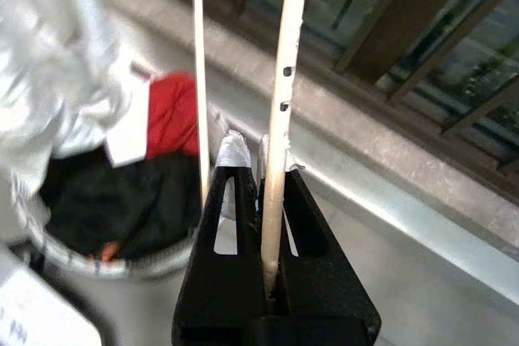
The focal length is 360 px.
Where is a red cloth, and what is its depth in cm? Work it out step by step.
Pixel: (172, 127)
Opposite edges: (168, 75), (172, 152)
Size in pixels = sqrt((172 - 168)^2 + (152 - 75)^2) = 77 px
True size: about 13.5 cm
Depth = focal length * true size / size in pixels = 360 * 13.5 / 77 = 63.1 cm
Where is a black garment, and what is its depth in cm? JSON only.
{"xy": [130, 205], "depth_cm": 57.7}
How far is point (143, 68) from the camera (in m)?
1.027
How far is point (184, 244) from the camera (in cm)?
54.7
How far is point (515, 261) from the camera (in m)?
0.735
